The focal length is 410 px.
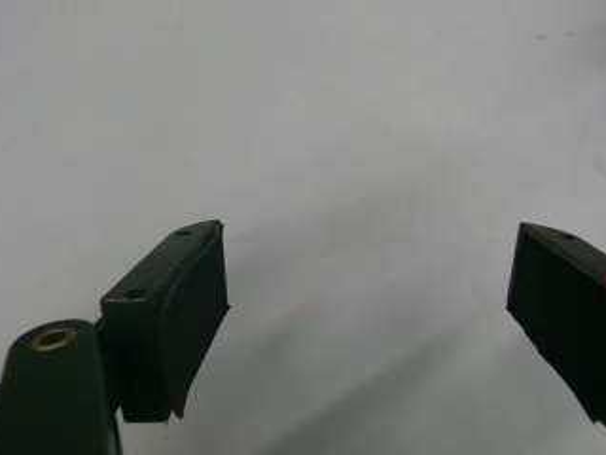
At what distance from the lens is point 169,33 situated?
0.182 metres

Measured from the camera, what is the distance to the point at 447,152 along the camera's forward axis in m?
0.153

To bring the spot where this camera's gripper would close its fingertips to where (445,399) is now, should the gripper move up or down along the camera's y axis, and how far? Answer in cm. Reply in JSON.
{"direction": "down", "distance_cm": 4.2}

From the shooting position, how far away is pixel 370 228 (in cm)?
14.0

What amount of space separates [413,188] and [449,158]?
0.020 metres

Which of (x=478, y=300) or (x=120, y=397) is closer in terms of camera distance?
(x=120, y=397)

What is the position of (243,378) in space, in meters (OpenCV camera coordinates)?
(-0.017, 0.044, 0.121)

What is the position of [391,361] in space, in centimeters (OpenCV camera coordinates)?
(2.7, 4.0, 12.1)

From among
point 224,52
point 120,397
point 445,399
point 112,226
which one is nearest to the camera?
point 120,397

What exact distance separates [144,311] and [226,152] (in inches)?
3.85

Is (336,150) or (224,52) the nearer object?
(336,150)

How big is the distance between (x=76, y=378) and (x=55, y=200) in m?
0.110

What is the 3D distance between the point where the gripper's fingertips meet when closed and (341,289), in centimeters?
2.2

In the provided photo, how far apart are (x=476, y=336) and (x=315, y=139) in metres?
0.089

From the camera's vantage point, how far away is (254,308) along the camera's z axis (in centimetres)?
12.9

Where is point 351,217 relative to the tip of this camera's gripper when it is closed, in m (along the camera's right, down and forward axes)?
(0.000, -0.011, 0.029)

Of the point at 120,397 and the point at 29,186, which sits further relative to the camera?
the point at 29,186

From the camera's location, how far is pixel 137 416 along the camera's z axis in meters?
0.069

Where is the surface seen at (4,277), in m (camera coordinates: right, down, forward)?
(-0.094, 0.016, 0.135)

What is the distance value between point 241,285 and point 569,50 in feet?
0.573

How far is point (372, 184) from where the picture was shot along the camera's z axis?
14.7 cm

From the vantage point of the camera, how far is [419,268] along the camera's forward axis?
13.3 cm

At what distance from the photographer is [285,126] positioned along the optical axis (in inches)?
6.26

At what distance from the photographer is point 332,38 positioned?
17.9 centimetres

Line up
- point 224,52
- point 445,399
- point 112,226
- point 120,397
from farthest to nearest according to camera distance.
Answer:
point 224,52
point 112,226
point 445,399
point 120,397

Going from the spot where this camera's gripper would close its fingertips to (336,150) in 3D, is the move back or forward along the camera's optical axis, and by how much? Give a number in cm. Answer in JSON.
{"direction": "forward", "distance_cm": 4.1}

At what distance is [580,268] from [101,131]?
160 mm
